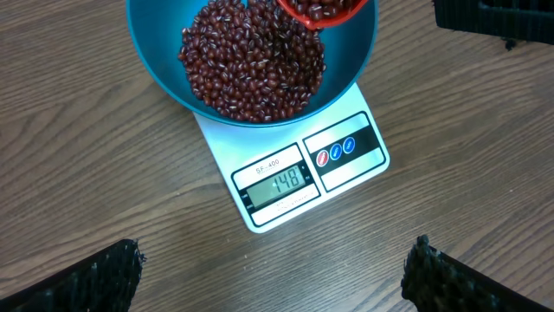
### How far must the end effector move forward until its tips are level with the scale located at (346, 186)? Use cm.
15.8 centimetres.

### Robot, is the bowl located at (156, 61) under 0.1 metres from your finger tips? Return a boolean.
False

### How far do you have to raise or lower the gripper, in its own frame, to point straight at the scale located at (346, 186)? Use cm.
Down by 7.1 centimetres.

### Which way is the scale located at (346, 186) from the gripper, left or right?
Right.

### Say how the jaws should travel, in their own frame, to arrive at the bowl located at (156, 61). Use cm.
Left by 8.3 centimetres, up by 4.7 centimetres, forward by 13.1 centimetres.

